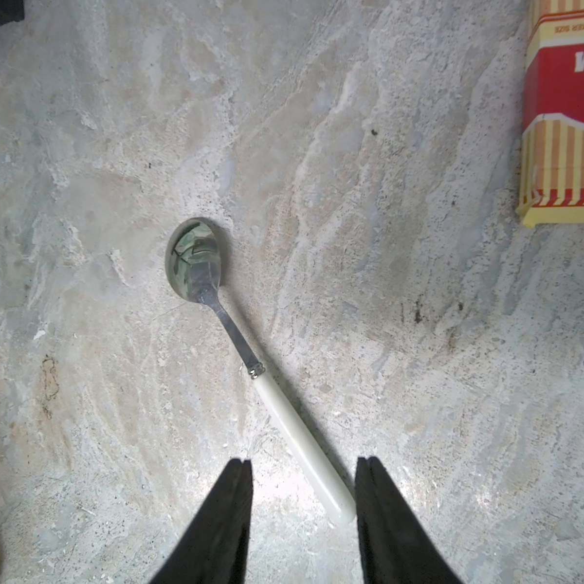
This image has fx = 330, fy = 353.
**How far to the side of the end effector does the spoon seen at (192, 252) lie?
A) 6.0 centimetres to the left B) 6.0 centimetres to the right**
A) 6.0 centimetres to the left

**What is the projected distance from the fingertips to the spoon along the approach direction?
A) 11.3 centimetres B) 5.5 centimetres**
A) 11.3 centimetres

**Check the wrist cam and decide if the hand goes up or down to aim at the spoon.
A) up B) down**
A) up

